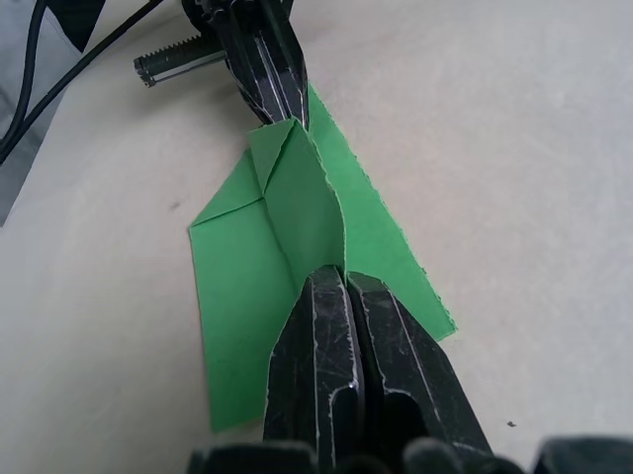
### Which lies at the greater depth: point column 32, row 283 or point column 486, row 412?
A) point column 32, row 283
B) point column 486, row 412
A

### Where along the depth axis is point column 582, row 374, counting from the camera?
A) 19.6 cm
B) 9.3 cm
B

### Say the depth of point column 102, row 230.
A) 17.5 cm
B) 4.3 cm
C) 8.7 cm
A

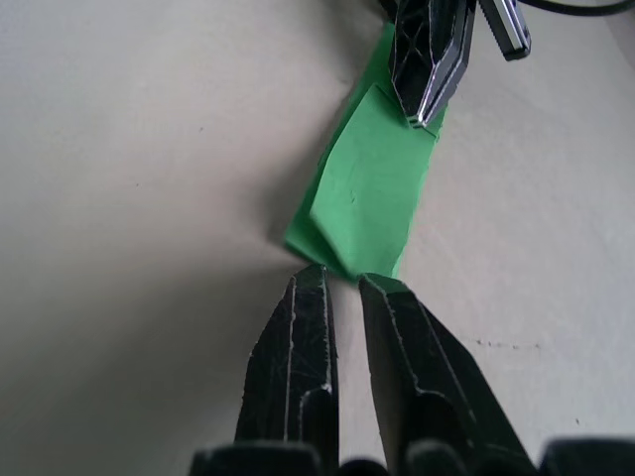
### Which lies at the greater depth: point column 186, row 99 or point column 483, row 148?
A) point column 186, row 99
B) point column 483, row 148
B

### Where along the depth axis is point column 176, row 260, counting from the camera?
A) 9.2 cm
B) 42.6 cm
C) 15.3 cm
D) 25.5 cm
A

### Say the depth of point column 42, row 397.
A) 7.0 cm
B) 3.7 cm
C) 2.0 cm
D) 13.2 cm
A

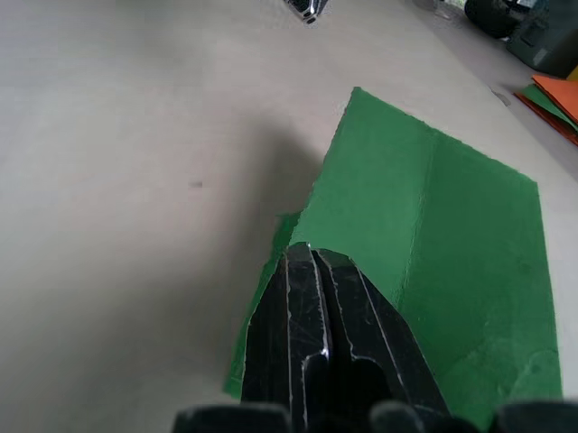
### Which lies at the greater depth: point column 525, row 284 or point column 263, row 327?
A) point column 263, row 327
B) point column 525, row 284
B

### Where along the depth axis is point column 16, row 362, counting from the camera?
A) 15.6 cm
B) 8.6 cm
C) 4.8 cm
B

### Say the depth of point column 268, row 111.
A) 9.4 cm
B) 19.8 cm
B

